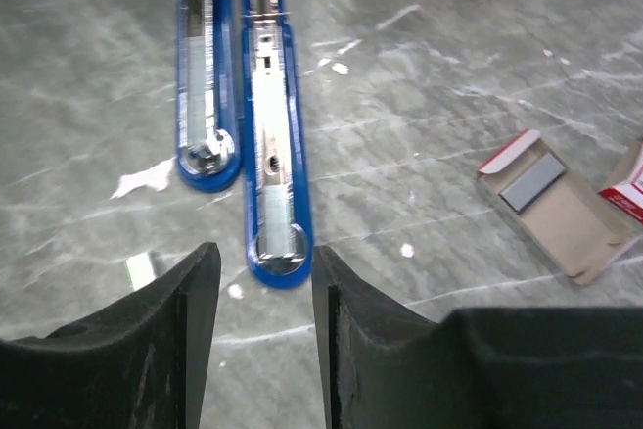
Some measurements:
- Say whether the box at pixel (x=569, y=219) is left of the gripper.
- no
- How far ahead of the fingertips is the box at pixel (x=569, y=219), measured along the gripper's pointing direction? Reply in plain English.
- 0.057 metres ahead.
